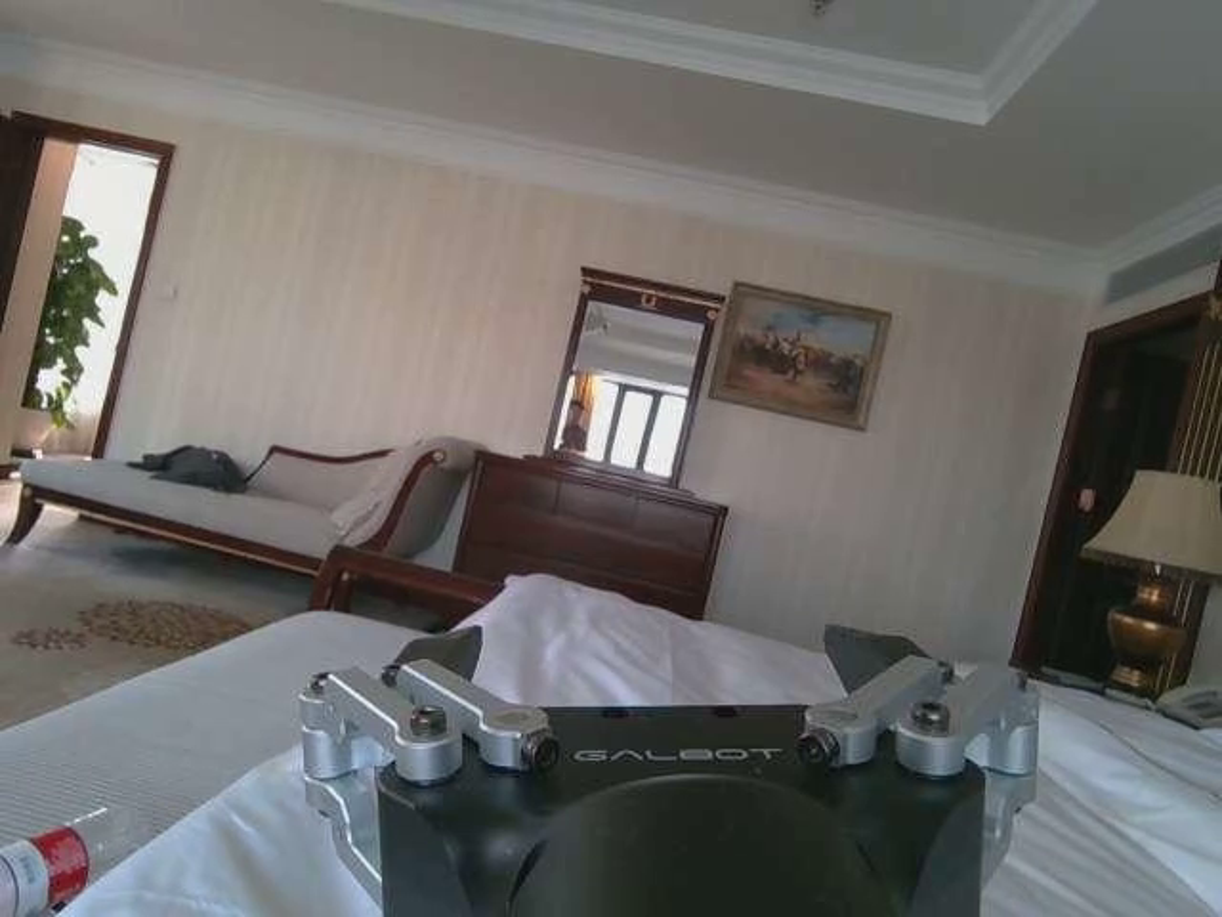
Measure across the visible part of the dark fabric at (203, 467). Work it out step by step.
Physical size ≈ 45.9 cm
Edge pixels: (143, 456), (241, 474)
Size in pixels = √((241 − 143)² + (474 − 456)²) = 100 px
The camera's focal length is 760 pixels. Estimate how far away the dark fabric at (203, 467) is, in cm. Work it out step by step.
Distance from the camera = focal length × physical size / size in pixels = 760 × 45.9 / 100 = 348.8 cm
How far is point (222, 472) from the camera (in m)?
3.570
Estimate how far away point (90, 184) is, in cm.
422.9
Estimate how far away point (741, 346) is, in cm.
370.7
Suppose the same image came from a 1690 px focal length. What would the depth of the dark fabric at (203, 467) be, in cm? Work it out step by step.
Distance from the camera = focal length × physical size / size in pixels = 1690 × 45.9 / 100 = 775.7 cm
